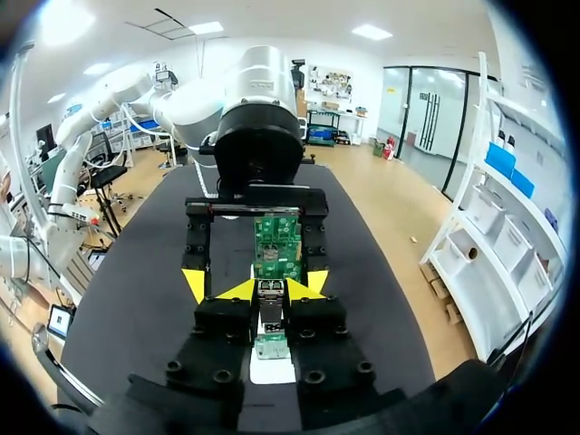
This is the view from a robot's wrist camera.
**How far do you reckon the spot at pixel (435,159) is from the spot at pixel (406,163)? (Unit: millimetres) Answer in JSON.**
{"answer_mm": 796}

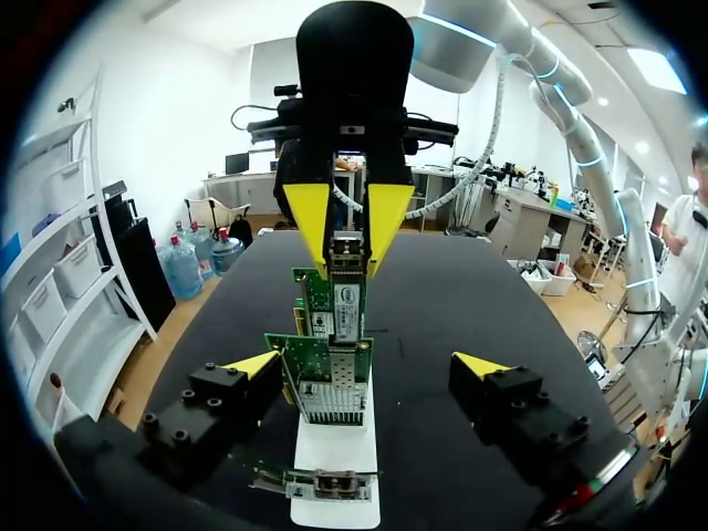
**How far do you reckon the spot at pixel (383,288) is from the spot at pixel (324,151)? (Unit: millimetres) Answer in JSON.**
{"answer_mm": 328}

